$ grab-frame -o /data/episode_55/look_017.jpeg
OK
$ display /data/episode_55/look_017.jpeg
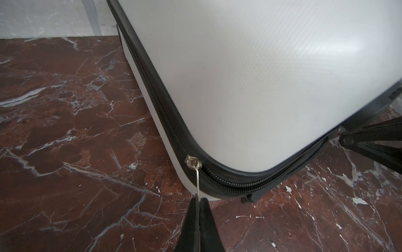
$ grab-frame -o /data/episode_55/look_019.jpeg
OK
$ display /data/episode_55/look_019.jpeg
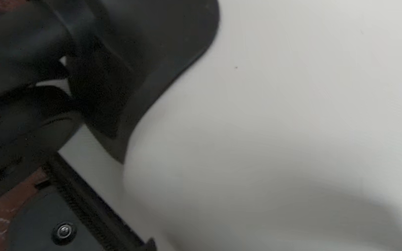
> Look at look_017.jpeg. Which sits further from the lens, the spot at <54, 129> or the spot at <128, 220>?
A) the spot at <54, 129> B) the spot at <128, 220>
A)
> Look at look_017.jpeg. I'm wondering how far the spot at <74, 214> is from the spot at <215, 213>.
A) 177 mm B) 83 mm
A)
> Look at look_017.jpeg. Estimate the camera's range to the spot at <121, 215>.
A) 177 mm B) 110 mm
A)
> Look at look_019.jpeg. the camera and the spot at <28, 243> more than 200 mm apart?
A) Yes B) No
A)
